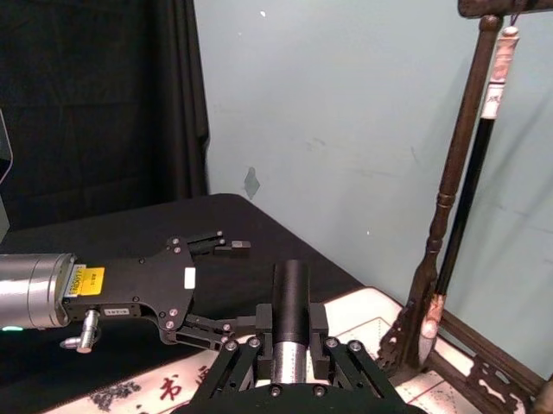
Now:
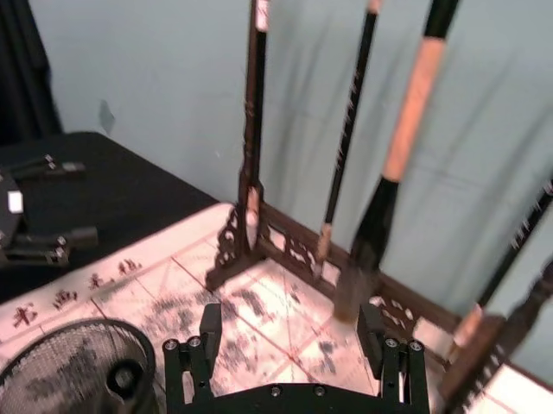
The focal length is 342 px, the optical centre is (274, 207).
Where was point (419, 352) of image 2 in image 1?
on the gripper
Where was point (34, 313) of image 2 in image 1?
[179, 387]
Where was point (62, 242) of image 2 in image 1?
[227, 329]
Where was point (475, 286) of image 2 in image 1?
out of view
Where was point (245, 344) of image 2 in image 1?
out of view
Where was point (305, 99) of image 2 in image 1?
[496, 187]
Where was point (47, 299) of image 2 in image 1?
[190, 373]
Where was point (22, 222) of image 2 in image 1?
[192, 299]
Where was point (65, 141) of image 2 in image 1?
[211, 203]
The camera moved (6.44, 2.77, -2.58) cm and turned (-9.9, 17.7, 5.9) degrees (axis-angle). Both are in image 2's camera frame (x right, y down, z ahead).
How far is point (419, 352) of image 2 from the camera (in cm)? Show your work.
In image 1: it moves with the camera, so can't triangulate
Estimated depth ≈ 13.0 cm
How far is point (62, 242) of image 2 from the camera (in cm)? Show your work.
In image 1: (227, 329)
Lens distortion: small
With the camera's turn undone = (227, 329) rotated by (9.9, -17.7, -5.9) degrees = (127, 283)
Shift in x = 127 - 62 = 65 px
Pixels from centre = 127 - 274 = -147 px
Depth = (focal length * move right - pixels from centre * move ahead) / shift = (342 * 6.44 - (-147) * (-2.58)) / 65 = (2202.48 - 379.26) / 65 = 1823.22 / 65 = 28.0 cm
